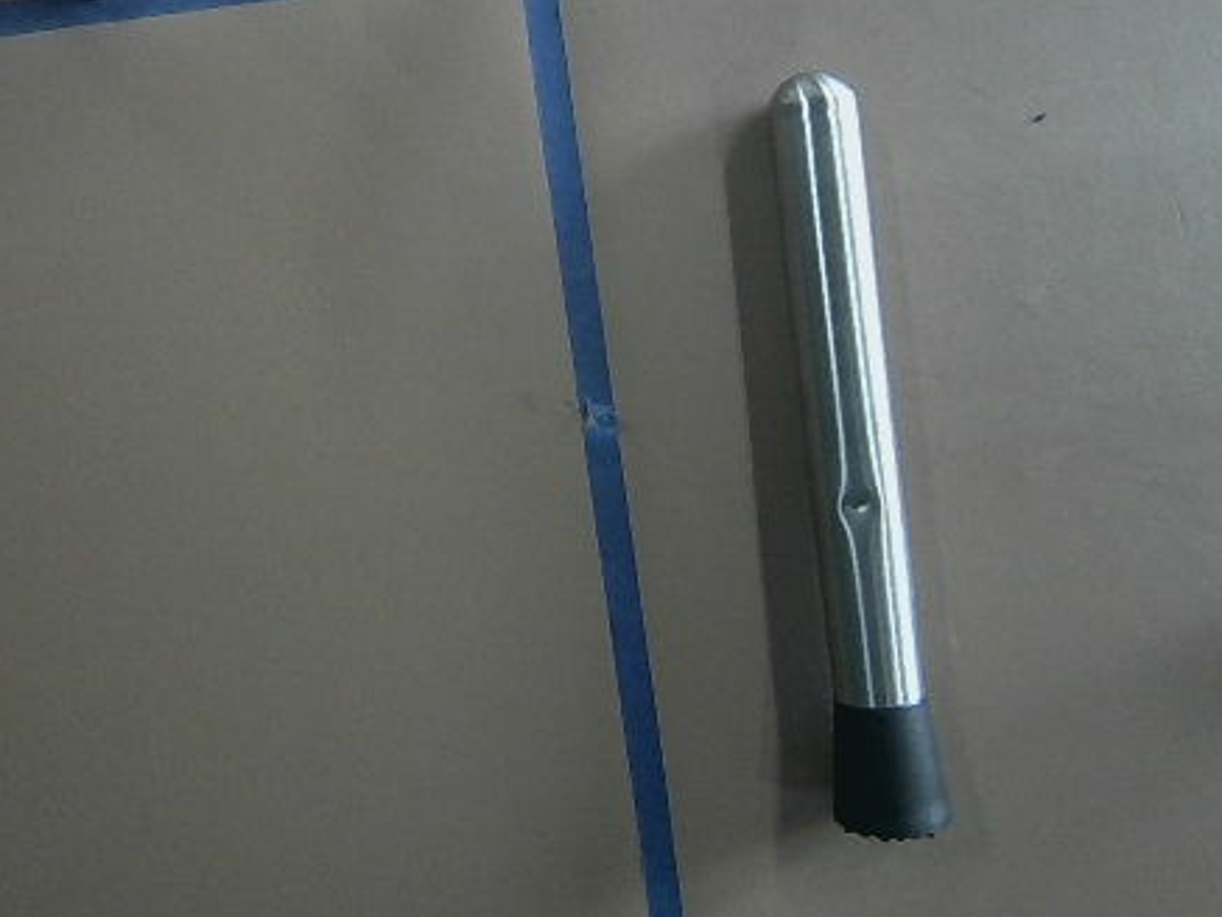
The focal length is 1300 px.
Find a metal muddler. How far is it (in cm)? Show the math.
Position in the image: (890, 795)
Edge pixels: (826, 78), (894, 838)
Apparent size = sqrt((894 - 826)**2 + (838 - 78)**2) = 763 px
Physical size ~ 20.7 cm
Distance from the camera = focal length * physical size / apparent size = 1300 * 20.7 / 763 = 35.3 cm
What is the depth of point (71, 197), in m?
0.36
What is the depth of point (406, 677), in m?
0.37
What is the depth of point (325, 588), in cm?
36.7
